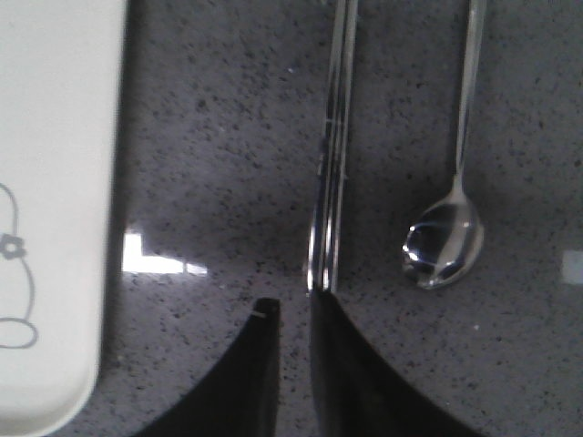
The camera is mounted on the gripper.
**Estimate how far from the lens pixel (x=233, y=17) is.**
That's 19.0 cm.

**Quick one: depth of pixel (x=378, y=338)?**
It's about 21.2 cm away.

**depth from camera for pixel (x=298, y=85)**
I'd estimate 19.6 cm.

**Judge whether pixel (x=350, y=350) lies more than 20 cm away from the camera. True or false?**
False.

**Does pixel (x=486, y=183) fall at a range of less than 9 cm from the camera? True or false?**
False.

